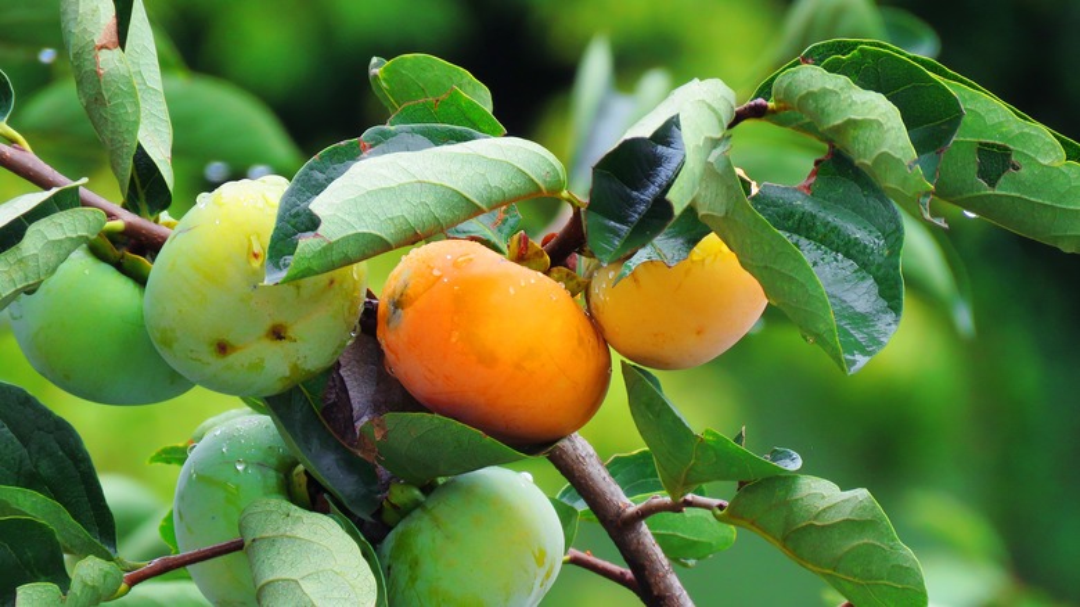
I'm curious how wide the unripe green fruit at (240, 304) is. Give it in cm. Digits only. 6
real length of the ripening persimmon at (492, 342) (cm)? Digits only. 7
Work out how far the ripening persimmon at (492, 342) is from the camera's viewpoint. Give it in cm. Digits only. 50
